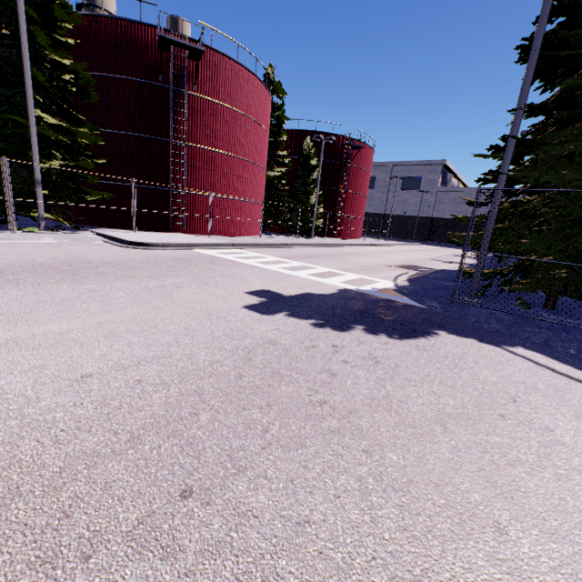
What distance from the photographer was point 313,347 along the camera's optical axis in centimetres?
465

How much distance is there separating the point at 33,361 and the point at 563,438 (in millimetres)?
6005

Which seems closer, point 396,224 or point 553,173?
point 553,173

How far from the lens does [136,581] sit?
155 centimetres

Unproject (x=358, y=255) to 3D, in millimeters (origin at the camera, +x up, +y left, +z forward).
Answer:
(2387, -4620, 19844)

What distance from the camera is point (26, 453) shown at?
2.24 m

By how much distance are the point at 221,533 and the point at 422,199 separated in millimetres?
67611

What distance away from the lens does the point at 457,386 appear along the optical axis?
12.8 ft

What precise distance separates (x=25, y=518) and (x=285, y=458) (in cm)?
172

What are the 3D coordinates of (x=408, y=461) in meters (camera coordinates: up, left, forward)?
(-1.50, -1.03, 2.55)

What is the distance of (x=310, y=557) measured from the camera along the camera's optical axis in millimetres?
1743

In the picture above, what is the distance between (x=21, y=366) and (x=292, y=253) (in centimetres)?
1470

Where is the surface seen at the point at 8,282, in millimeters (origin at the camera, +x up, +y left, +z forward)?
(188, 6148, 6336)

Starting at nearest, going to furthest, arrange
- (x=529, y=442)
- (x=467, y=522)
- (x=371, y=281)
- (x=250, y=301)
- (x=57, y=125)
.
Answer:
(x=467, y=522)
(x=529, y=442)
(x=250, y=301)
(x=371, y=281)
(x=57, y=125)

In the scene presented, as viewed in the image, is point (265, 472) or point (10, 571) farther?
point (265, 472)

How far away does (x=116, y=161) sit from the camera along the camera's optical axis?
18891 mm

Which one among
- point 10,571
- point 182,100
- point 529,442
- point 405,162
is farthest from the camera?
point 405,162

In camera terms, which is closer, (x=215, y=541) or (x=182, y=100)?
(x=215, y=541)

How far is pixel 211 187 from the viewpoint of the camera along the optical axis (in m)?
21.5

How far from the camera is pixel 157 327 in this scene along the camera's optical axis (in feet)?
15.7

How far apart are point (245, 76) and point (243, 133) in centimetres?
376

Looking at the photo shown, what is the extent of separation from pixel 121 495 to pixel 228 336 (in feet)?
9.22

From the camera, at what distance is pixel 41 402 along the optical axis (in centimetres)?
280
